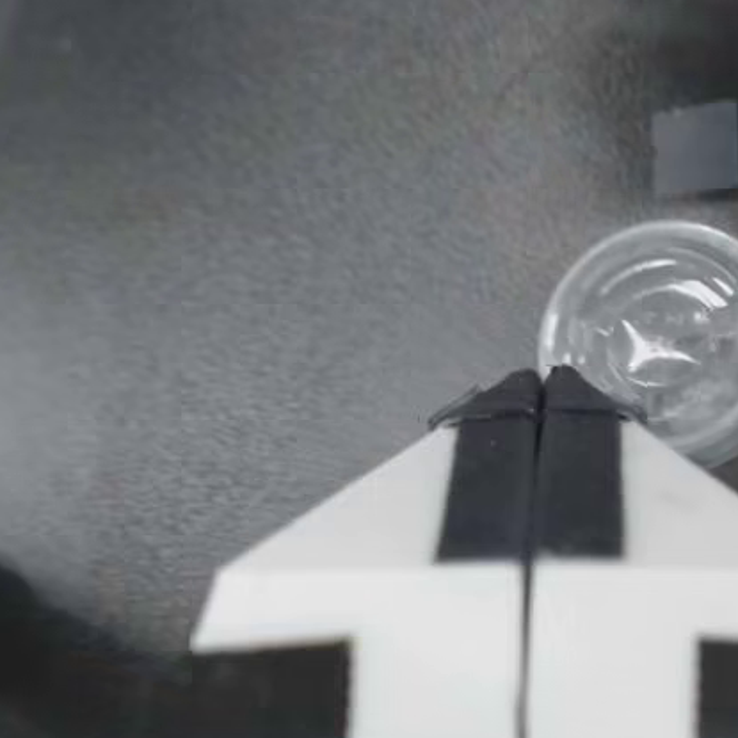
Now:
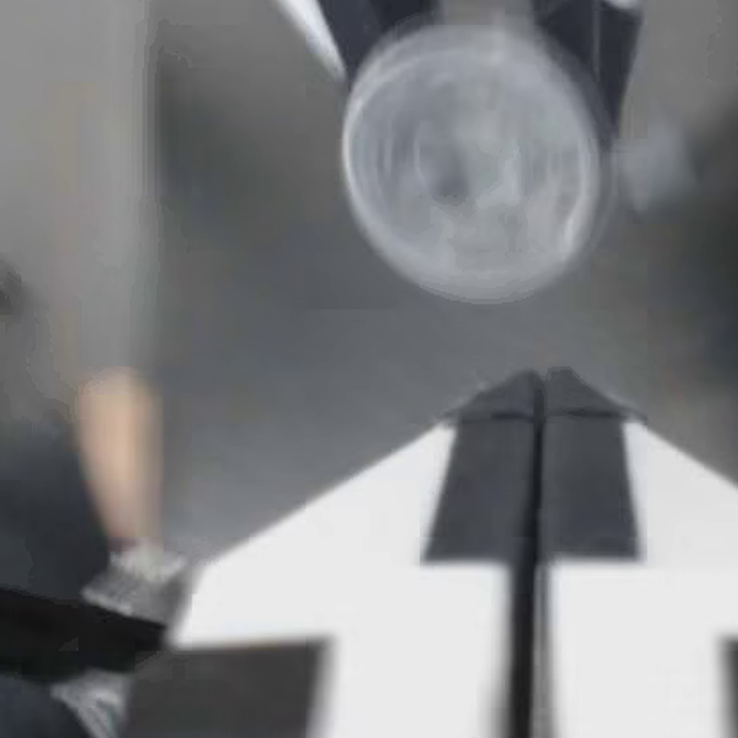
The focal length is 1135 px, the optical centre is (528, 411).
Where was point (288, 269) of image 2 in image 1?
[169, 114]
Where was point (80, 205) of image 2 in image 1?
out of view
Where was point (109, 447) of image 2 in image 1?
out of view
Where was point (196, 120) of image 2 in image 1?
out of view
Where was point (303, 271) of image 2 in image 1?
[188, 123]
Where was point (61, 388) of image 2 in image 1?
out of view
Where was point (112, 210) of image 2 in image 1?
out of view
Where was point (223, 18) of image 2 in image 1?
out of view
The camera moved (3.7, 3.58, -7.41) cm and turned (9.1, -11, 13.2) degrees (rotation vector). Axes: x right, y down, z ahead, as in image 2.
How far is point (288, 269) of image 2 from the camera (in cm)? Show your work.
In image 1: (169, 114)
Lens distortion: small
Corrected for the turn = (169, 114) rotated by (-9.1, 11, -13.2) degrees = (368, 367)
Shift in y = 367 - 269 = 98 px
Pixels from centre = 367 - 411 = -44 px
Depth = (focal length * move down - pixels from centre * move ahead) / shift = (1135 * 3.58 - (-44) * (-7.41)) / 98 = (4063.3 - 326.04) / 98 = 3737.26 / 98 = 38.1 cm
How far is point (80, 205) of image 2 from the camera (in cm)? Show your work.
In image 1: out of view, so can't triangulate
Estimated depth: about 48.5 cm
